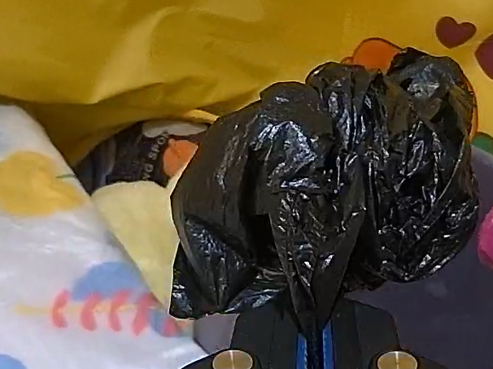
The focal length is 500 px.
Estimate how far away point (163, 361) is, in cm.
23.1
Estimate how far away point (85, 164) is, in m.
0.568
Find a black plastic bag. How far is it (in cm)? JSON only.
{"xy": [336, 184], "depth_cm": 10.5}
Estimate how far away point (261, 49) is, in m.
0.566
